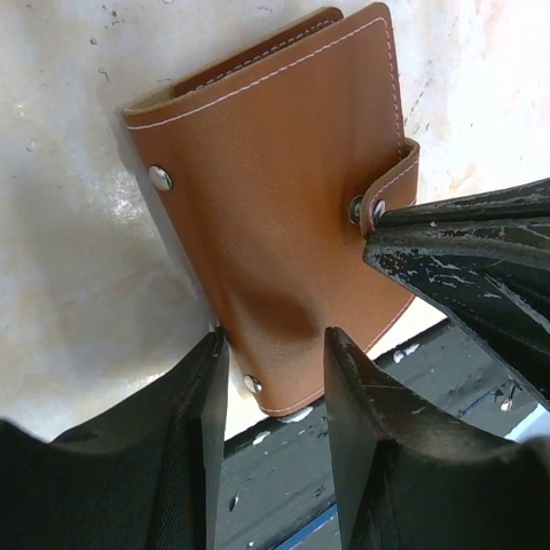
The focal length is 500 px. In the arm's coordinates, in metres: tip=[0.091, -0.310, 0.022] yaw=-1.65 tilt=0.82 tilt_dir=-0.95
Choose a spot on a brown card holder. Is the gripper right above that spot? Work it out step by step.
Brown card holder: pixel (270, 140)
Going straight down, the gripper lands at: (273, 339)
Error right in the image ≈ -0.004 m
Error up in the image ≈ 0.059 m
Image right, in the arm's axes = (cos(yaw), sin(yaw)) = (cos(-1.65), sin(-1.65)) = (-0.079, -0.997)
Image up, in the arm's axes = (-sin(yaw), cos(yaw)) = (0.997, -0.079)
Move = error right · image right + error up · image up = -0.004 · (-0.079, -0.997) + 0.059 · (0.997, -0.079) = (0.059, -0.001) m
Goal = tip + move = (0.091, -0.310) + (0.059, -0.001) = (0.150, -0.311) m
Distance to move = √(0.059² + (-0.001)²) = 0.059 m
Lined up (within 0.02 m)? 0.059 ≥ 0.02, so no
